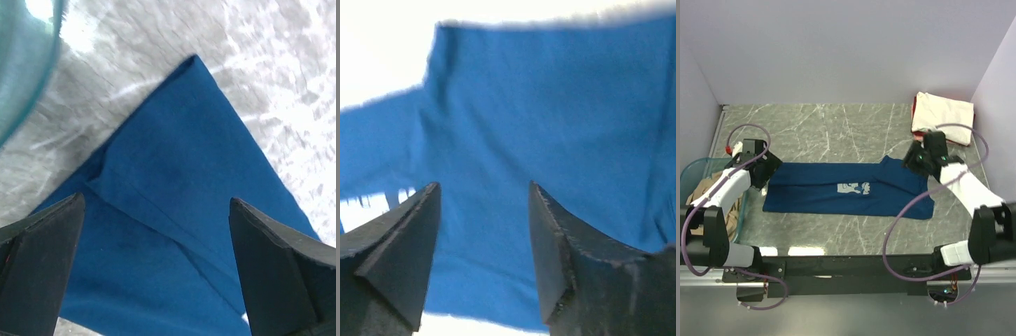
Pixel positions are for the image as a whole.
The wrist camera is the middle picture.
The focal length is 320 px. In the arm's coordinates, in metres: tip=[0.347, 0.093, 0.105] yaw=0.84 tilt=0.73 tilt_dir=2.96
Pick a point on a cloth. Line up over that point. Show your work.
Cloth: pixel (551, 114)
Going straight down, the gripper lands at: (542, 147)
Error right in the image ≈ 0.007 m
Error up in the image ≈ 0.025 m
Image right, in the arm's axes = (cos(yaw), sin(yaw)) = (cos(0.84), sin(0.84)) = (0.667, 0.745)
Image up, in the arm's axes = (-sin(yaw), cos(yaw)) = (-0.745, 0.667)
Move = error right × image right + error up × image up = 0.007 × (0.667, 0.745) + 0.025 × (-0.745, 0.667) = (-0.014, 0.022) m
Goal = tip + move = (0.347, 0.093) + (-0.014, 0.022) = (0.333, 0.115) m
Length of the move = √((-0.014)² + 0.022²) = 0.026 m
Lined up before moving (within 0.02 m)? 0.026 ≥ 0.02, so no
